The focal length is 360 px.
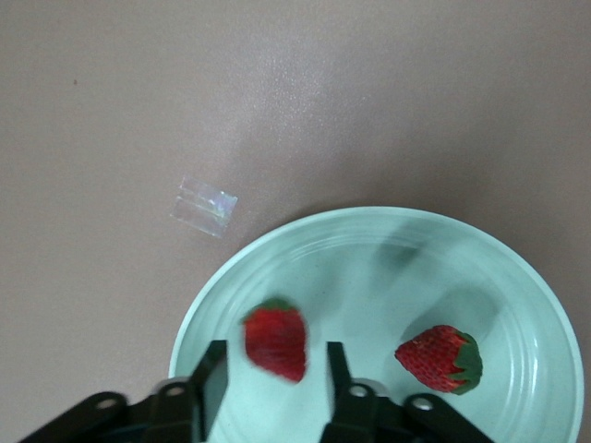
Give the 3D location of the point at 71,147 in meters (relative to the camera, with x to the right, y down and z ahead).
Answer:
(-0.116, -0.040, 0.181)

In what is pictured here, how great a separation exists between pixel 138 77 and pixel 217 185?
0.064m

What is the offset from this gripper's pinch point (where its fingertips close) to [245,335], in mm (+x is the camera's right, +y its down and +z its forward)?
(-16, -7, 15)

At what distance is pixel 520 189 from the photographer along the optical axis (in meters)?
0.173

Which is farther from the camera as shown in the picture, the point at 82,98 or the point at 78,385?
the point at 78,385

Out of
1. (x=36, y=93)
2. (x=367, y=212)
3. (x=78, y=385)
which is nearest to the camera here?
(x=367, y=212)

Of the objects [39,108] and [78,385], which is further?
[78,385]

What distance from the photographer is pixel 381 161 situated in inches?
6.88

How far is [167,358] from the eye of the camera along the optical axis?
200 mm

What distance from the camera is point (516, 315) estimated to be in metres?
0.172

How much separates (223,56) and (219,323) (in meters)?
0.131

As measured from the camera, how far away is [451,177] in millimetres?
174

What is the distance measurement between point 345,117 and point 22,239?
183mm

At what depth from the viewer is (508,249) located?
155 mm

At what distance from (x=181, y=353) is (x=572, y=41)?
232 millimetres

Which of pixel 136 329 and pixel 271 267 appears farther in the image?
pixel 136 329

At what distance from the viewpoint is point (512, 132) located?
6.65 inches

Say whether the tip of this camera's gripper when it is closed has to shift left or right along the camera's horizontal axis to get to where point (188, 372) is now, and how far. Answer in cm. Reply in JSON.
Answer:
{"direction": "left", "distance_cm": 4.5}

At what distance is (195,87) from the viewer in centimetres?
17.3

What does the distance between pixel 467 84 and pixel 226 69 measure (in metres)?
0.114

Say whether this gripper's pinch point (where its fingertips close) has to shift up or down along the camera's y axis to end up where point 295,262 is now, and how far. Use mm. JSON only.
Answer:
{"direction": "up", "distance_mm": 44}

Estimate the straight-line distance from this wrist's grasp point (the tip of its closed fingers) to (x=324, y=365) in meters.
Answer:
0.037

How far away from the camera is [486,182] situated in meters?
0.174

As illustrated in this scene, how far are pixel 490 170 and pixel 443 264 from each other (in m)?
0.051

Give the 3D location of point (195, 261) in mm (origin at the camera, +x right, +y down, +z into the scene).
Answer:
(-54, 19, 188)

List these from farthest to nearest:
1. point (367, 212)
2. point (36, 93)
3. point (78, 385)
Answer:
point (78, 385) > point (36, 93) > point (367, 212)

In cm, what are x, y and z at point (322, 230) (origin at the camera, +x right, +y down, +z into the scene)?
(1.1, 0.2, 16.7)
